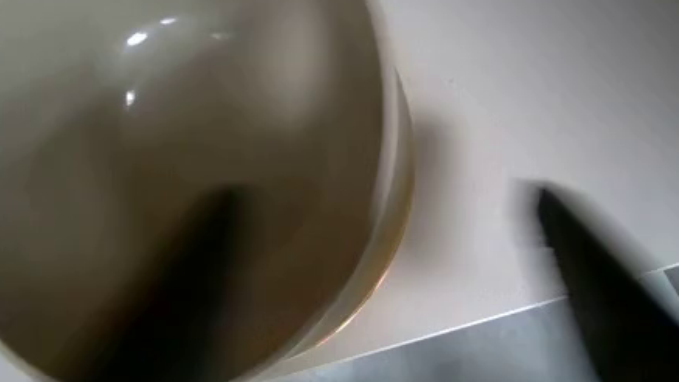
What's the distance to the point at (510, 168) from the camera position? -> approx. 18.8 cm
What's the distance to the point at (403, 312) from the camera position? -> approx. 20.3 cm
What's the distance to the point at (625, 235) from the camera position? -> approx. 18.3 cm
What's the distance to the point at (653, 232) from the camera position? -> approx. 18.2 cm
What's the distance to the point at (592, 191) from the camera position? -> approx. 18.3 cm
What's the distance to the point at (606, 79) from the camera position? -> approx. 17.8 cm
How far away from the viewer does the point at (440, 244) sit? -> approx. 19.8 cm
What is the Euclidean distance between the point at (403, 312) and the point at (592, 191)? -> approx. 8.5 cm
